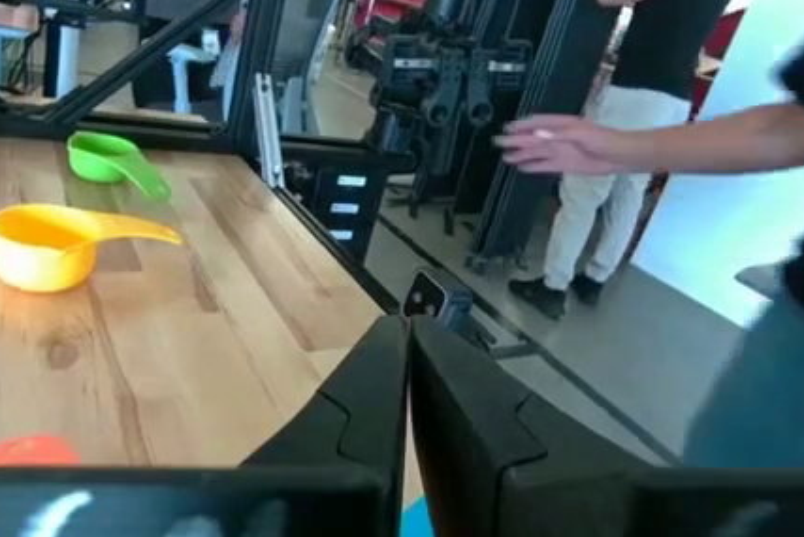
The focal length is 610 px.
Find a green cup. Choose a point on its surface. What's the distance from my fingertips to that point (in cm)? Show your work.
Where the fingertips would meet: at (413, 345), depth ~ 11.0 cm
Green cup: at (108, 161), depth ~ 60.1 cm
Ahead = object depth - fingertip depth = 60.1 - 11.0 = 49.1 cm
Right of the fingertips ~ -25.6 cm
Down from the fingertips ~ -9.6 cm
Distance = sqrt(ahead**2 + right**2 + down**2) = sqrt(49.1**2 + (-25.6)**2 + (-9.6)**2) = 56.2 cm
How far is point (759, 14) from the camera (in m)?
2.870
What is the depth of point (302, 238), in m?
0.622
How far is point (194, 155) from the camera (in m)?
0.784
